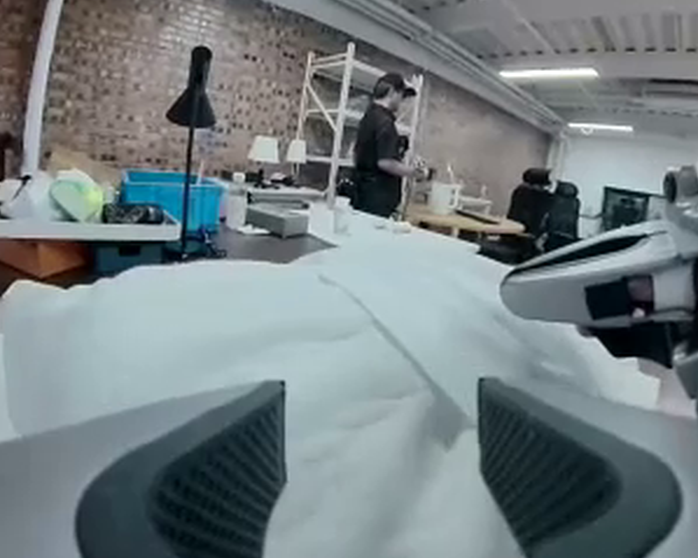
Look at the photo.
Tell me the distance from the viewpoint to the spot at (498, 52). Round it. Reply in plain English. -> The spot at (498, 52) has a depth from the camera of 13 feet.
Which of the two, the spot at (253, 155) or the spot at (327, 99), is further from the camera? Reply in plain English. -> Of the spot at (253, 155) and the spot at (327, 99), the camera is farther from the spot at (327, 99).
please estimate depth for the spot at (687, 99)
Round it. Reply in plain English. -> The camera sees the spot at (687, 99) at a depth of 10 feet.
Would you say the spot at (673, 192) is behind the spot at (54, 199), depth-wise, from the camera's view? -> No
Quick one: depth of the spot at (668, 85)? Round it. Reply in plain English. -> The distance between the lens and the spot at (668, 85) is 11 feet.
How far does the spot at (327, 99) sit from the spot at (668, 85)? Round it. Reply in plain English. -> The real-world distance between the spot at (668, 85) and the spot at (327, 99) is approximately 15 feet.
